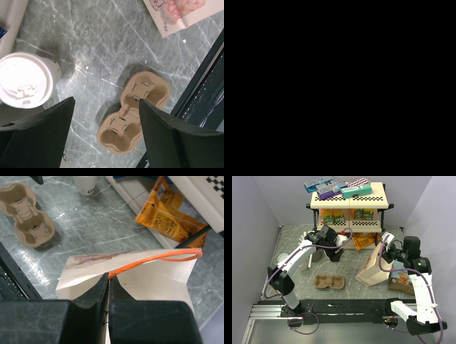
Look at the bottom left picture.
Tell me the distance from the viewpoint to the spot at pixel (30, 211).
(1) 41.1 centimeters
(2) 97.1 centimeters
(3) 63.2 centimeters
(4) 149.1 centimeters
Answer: (1) 41.1 centimeters
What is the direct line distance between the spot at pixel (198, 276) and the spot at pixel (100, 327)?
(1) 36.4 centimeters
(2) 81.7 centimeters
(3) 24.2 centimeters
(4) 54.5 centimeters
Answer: (4) 54.5 centimeters
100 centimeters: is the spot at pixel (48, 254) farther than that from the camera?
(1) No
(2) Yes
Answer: (1) No
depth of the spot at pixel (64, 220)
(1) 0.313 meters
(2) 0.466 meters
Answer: (2) 0.466 meters
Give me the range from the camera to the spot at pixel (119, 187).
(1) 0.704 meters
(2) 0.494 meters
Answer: (2) 0.494 meters
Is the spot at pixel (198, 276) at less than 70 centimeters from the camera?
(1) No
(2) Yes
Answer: (2) Yes
